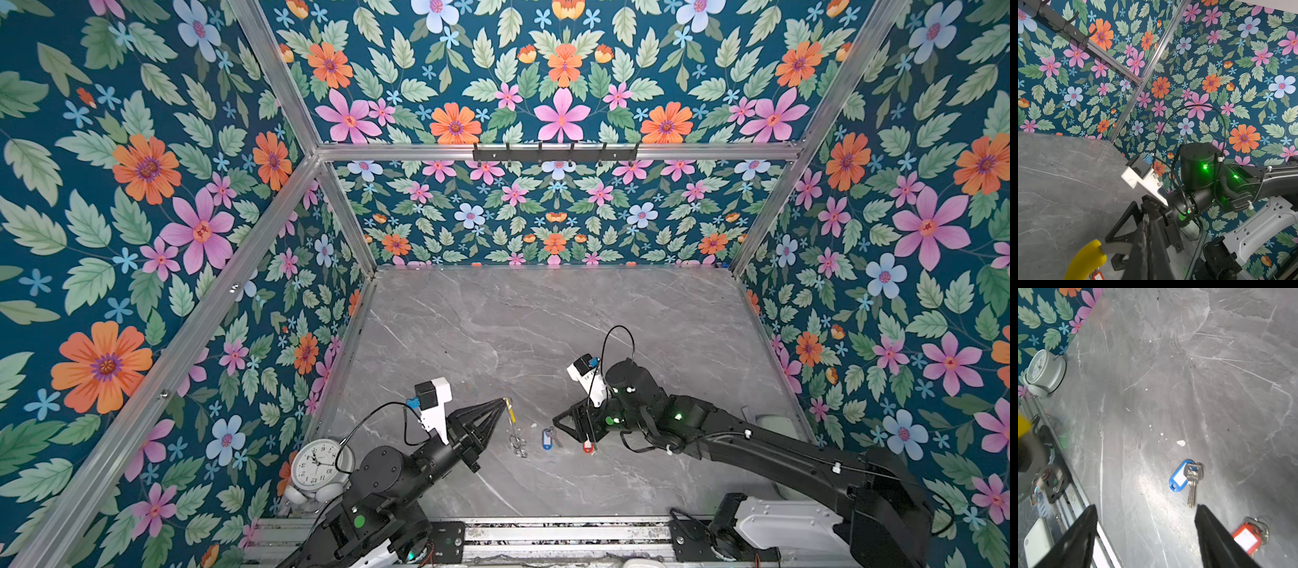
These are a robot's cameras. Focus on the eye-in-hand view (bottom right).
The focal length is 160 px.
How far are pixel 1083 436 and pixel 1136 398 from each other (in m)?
0.153

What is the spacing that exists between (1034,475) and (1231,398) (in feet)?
1.335

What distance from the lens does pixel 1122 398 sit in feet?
1.047

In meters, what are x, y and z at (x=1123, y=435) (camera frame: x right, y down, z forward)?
(-0.064, 0.013, 0.295)

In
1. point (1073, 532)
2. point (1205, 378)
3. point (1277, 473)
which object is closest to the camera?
point (1073, 532)

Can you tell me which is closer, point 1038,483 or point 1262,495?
point 1262,495

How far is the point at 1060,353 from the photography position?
53.9 centimetres

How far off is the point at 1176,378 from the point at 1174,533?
0.730 ft

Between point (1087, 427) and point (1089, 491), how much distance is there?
130 mm

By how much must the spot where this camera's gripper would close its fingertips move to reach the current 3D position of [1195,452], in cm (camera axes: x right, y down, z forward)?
(6.2, -1.5, 13.7)

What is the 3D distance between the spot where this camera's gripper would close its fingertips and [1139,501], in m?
0.169

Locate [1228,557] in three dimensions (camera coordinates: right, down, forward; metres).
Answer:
(0.025, 0.044, 0.061)

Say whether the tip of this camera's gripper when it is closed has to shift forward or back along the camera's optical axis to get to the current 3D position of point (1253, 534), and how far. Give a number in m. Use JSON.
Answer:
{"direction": "forward", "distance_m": 0.087}

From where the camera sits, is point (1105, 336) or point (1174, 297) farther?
point (1105, 336)

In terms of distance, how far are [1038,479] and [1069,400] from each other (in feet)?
0.633

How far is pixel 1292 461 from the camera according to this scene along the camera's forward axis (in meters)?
0.187

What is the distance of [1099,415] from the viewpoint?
338 mm

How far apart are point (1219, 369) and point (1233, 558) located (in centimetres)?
23.7

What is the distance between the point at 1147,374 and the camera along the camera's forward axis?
30.6 centimetres

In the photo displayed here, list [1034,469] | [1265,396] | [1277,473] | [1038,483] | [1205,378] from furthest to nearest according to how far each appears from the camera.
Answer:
[1038,483], [1034,469], [1205,378], [1265,396], [1277,473]

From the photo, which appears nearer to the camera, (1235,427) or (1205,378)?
(1235,427)

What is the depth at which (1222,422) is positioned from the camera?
0.227m

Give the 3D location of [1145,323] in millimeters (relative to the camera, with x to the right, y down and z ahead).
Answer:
(-28, -221, 345)

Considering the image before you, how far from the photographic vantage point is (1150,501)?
24.3 cm

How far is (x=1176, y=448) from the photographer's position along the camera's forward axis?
246 millimetres

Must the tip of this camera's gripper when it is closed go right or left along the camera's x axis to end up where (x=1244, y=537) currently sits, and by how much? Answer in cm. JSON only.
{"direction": "right", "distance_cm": 10.2}

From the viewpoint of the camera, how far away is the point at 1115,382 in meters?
0.341
